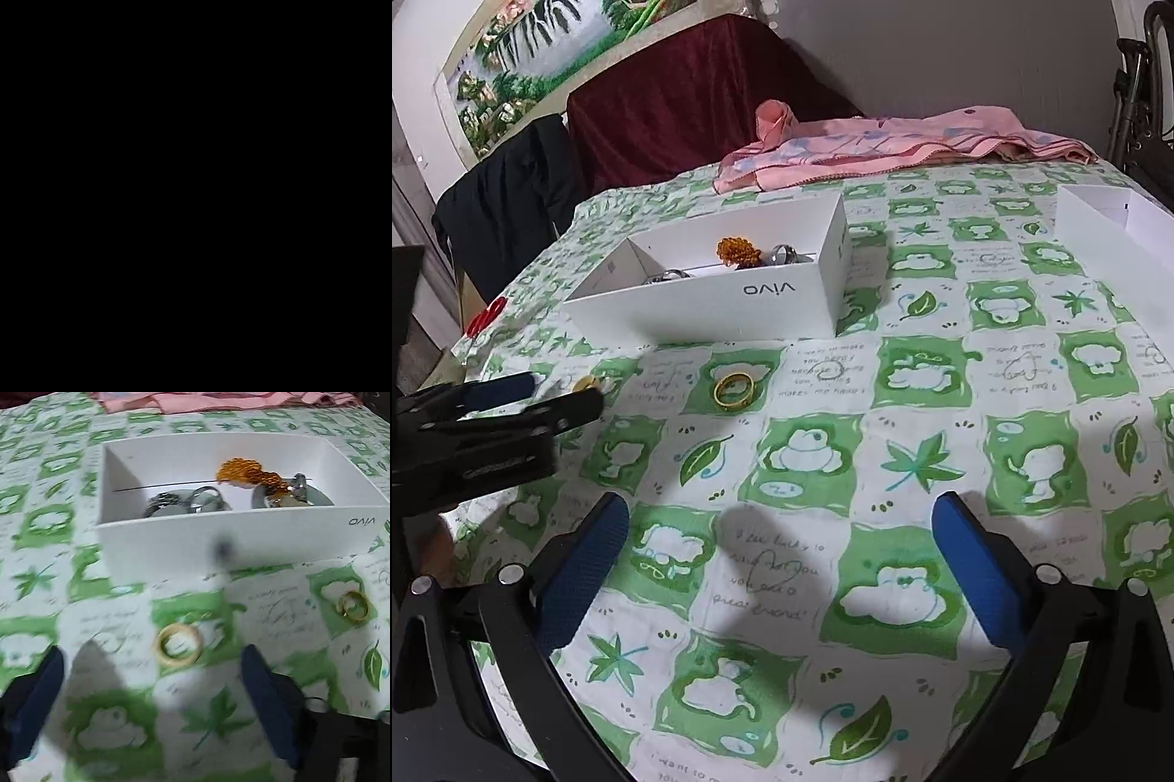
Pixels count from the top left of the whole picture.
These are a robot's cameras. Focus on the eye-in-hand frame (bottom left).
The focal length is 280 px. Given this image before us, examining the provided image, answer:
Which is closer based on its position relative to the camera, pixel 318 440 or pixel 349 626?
pixel 349 626

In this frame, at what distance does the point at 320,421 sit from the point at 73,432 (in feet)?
1.171

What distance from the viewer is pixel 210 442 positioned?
0.188 metres

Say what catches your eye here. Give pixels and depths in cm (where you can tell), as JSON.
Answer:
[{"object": "white box", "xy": [225, 540], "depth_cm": 14.2}, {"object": "cream ring", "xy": [179, 640]}, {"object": "gold ring", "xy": [354, 606]}]

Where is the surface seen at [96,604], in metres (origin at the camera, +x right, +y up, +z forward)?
(-0.053, -0.010, 0.145)

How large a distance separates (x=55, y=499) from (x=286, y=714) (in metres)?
0.215

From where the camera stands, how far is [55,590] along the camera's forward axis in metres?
0.148

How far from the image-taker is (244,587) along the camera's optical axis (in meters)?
0.159

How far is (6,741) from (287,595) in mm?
150

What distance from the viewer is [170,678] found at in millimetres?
125

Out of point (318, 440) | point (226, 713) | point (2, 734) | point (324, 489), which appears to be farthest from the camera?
point (324, 489)

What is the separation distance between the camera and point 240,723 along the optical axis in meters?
0.114

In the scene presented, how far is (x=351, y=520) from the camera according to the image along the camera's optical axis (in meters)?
0.150

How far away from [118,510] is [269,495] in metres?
0.110

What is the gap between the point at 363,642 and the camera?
0.462ft

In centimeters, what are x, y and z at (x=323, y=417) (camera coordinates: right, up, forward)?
(21.9, 26.6, 35.7)

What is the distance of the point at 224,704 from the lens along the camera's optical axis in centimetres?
11.9

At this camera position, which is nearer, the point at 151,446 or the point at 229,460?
the point at 151,446
